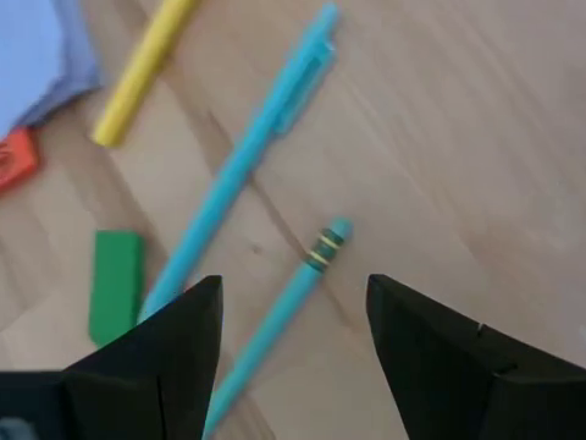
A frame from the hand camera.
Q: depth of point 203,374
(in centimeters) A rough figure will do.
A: Around 8 centimeters.
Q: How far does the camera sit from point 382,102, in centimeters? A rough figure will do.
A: Somewhere near 14 centimeters.
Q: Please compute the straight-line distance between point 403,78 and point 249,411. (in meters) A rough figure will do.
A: About 0.13 meters apart.
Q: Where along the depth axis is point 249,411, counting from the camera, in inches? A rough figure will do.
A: Roughly 6 inches from the viewpoint.
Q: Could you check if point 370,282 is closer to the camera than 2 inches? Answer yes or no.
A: No.
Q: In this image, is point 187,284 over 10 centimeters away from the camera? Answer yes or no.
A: Yes.
